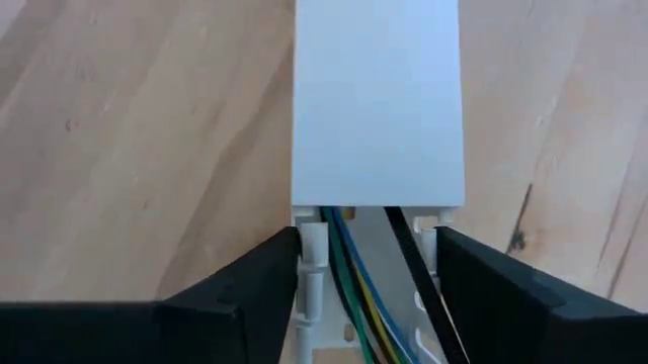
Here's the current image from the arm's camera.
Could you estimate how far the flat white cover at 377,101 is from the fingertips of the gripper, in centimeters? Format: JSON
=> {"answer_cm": 4.6}
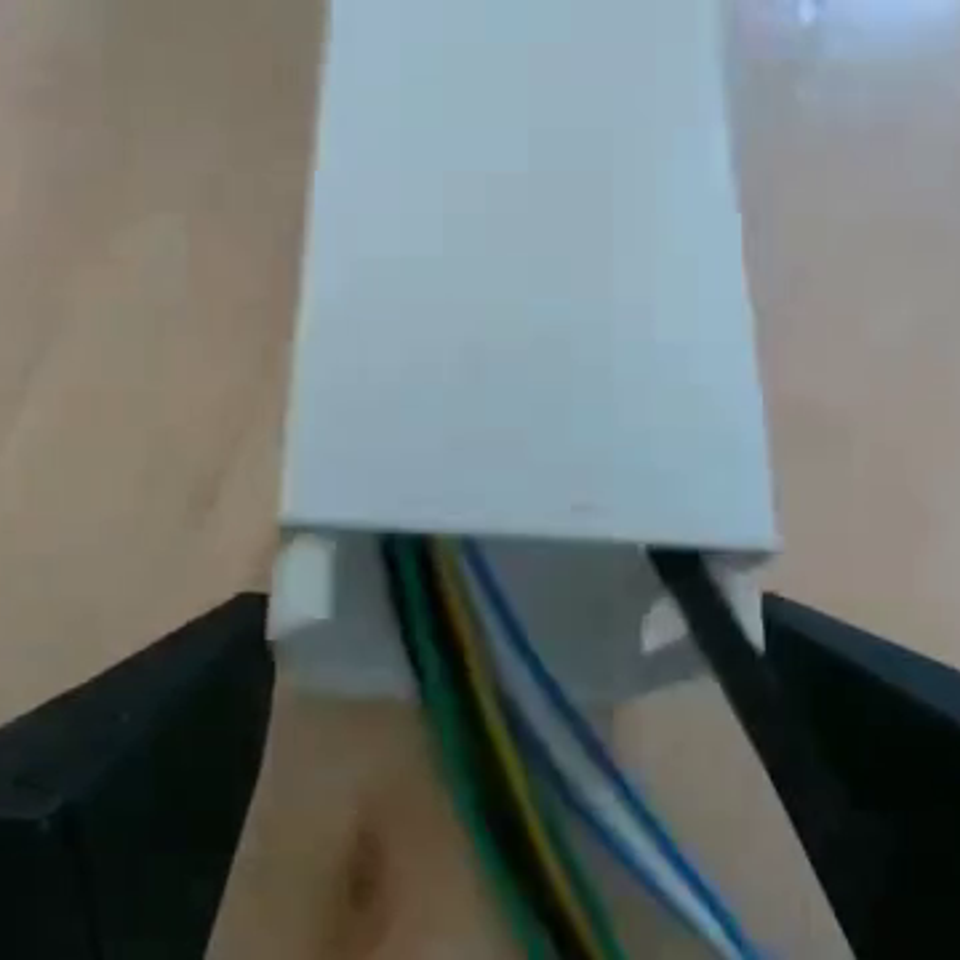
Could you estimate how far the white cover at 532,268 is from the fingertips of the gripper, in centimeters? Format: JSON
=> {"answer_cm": 4.6}
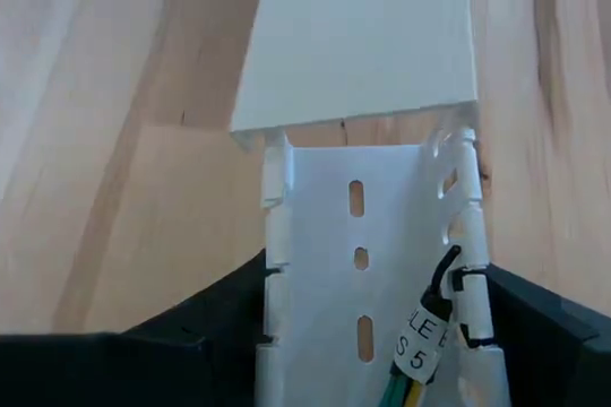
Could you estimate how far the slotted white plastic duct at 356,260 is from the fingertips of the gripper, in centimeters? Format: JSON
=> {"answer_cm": 0.8}
